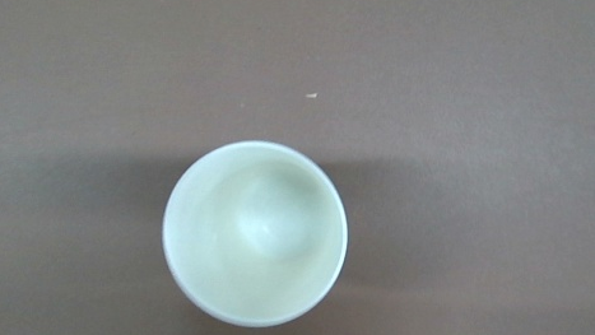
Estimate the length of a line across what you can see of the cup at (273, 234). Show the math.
Physical size: about 7.8 cm
Edges: (162, 234), (347, 234)
Size in the image = 347 - 162 = 185 px
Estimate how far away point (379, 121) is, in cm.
27.5
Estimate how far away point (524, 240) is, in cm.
28.0
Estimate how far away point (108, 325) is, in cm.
29.0
